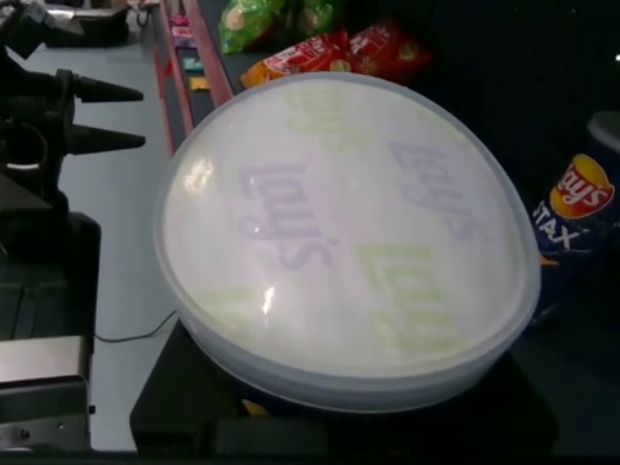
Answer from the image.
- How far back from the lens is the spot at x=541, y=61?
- 0.497 meters from the camera.
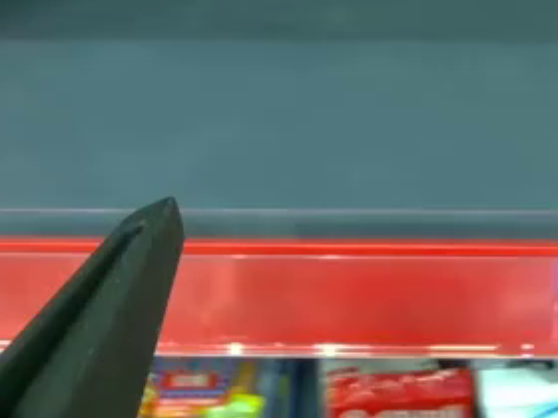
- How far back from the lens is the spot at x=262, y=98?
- 0.268 meters from the camera.
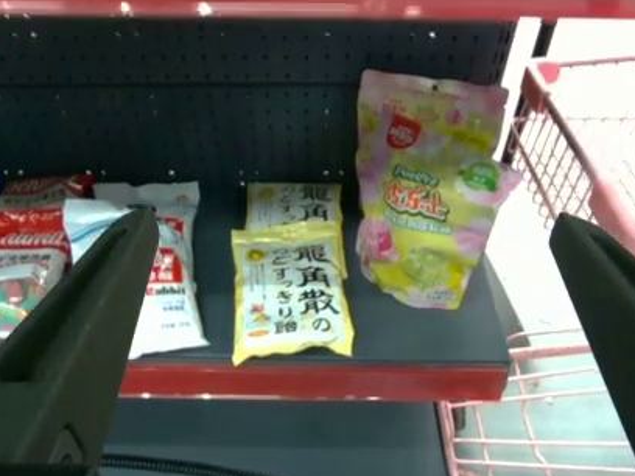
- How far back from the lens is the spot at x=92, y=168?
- 0.702 meters from the camera.
